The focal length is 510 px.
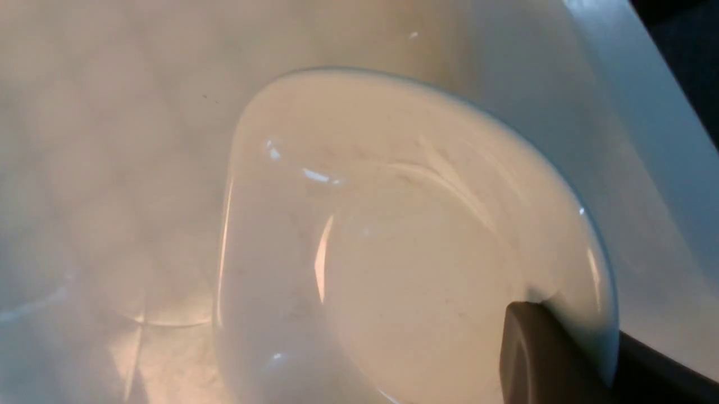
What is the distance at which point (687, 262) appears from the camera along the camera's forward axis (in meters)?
0.269

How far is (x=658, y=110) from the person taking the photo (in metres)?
0.262

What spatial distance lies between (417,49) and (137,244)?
20.5 cm

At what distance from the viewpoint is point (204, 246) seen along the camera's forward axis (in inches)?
12.08

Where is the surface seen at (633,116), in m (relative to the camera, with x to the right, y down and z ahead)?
(0.142, -0.048, 0.266)

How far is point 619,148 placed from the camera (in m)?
0.276

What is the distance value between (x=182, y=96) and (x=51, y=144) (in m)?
0.090

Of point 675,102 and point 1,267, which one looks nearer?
point 675,102

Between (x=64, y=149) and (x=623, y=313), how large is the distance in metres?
0.342

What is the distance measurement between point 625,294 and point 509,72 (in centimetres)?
13.7

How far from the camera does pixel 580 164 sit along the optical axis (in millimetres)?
279

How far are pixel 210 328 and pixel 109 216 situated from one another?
0.093 metres

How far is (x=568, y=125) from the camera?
0.919 feet

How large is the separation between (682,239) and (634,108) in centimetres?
7.4

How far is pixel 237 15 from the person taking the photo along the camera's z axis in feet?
1.000

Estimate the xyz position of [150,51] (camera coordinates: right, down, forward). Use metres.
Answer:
(-0.129, -0.096, 0.312)

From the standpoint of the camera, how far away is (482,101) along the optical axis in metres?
0.286

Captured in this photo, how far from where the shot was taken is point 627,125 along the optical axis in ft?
0.883

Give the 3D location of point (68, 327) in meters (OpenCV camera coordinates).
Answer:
(-0.184, 0.076, 0.321)
